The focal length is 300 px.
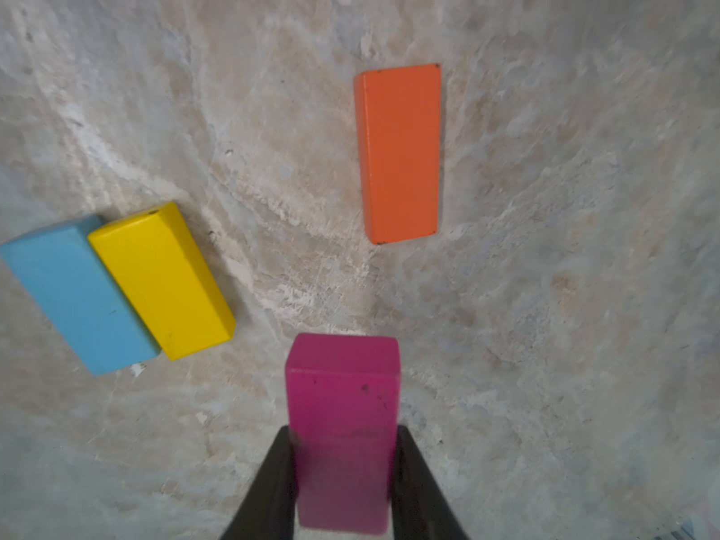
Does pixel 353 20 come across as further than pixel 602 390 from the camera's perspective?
No

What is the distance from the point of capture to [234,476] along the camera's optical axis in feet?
0.636

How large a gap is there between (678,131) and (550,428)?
0.213 meters

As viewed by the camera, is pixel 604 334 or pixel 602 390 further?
pixel 602 390

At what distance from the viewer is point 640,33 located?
5.50 inches

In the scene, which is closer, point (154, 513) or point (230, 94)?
point (230, 94)

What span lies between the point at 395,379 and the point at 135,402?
6.12 inches

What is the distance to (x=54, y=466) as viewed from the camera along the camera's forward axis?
0.518 feet

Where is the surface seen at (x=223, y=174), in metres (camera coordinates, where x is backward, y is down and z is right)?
(-0.121, -0.036, -0.055)

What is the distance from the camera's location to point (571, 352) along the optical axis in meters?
0.221

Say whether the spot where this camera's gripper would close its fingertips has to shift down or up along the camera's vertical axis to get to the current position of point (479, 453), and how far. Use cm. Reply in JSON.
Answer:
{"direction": "down", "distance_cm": 8.9}

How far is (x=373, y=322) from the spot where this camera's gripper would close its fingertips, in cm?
7.8

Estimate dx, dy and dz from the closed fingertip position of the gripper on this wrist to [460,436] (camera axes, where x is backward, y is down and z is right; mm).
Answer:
(-138, 68, 79)

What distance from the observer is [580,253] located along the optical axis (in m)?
0.184

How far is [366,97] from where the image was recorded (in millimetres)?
109

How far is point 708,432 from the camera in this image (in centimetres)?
33.1

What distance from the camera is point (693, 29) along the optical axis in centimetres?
14.5

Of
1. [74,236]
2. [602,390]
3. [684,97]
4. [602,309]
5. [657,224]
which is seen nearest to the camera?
[74,236]

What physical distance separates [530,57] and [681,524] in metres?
0.596

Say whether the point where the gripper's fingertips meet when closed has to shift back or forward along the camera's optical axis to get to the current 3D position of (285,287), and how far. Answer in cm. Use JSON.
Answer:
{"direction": "forward", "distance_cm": 5.2}

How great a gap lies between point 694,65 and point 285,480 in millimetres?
243

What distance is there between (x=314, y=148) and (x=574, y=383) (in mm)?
252

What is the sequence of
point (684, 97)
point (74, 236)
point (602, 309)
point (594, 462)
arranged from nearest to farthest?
point (74, 236)
point (684, 97)
point (602, 309)
point (594, 462)

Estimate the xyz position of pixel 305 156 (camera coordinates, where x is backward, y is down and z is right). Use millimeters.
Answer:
(-126, -44, -23)

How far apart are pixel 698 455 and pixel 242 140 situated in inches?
21.39

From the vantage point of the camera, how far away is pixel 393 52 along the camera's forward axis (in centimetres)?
11.8

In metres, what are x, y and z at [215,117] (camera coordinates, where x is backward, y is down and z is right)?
(-0.113, -0.054, -0.055)
